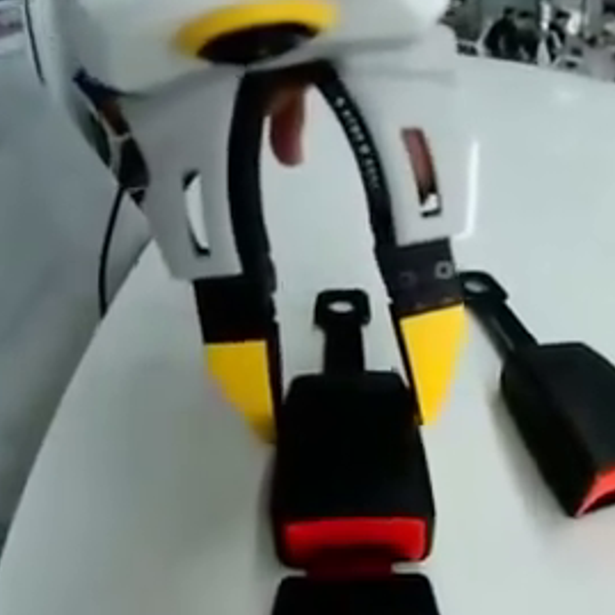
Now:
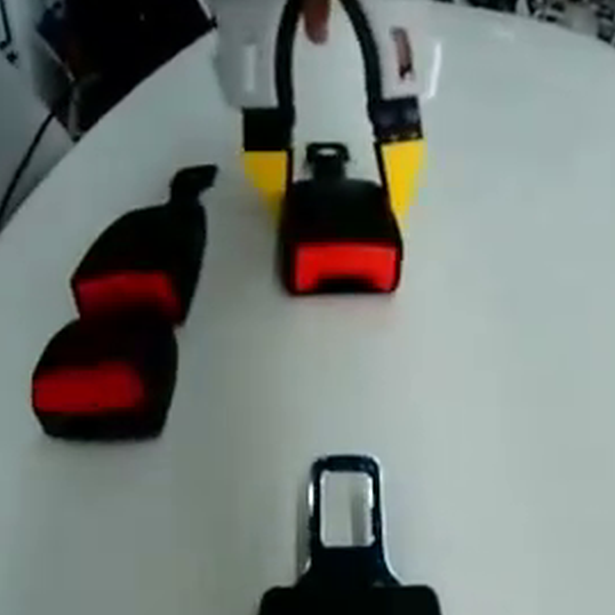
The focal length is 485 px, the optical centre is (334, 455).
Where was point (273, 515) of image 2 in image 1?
out of view
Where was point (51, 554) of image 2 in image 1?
out of view
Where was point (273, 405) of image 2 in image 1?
out of view
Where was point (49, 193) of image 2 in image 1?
[138, 300]
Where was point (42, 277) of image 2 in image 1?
[163, 445]
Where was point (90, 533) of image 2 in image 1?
out of view
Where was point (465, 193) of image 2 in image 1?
out of view
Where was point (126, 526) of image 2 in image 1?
out of view
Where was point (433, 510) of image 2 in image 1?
out of view
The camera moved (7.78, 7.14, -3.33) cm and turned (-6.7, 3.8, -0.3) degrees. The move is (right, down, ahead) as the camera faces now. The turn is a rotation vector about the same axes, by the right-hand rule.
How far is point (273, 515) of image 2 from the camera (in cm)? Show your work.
Same point in image 1: out of view, so can't triangulate
Depth ≈ 15.4 cm
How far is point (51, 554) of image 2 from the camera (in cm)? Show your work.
Same point in image 1: out of view, so can't triangulate
Depth ≈ 14.5 cm
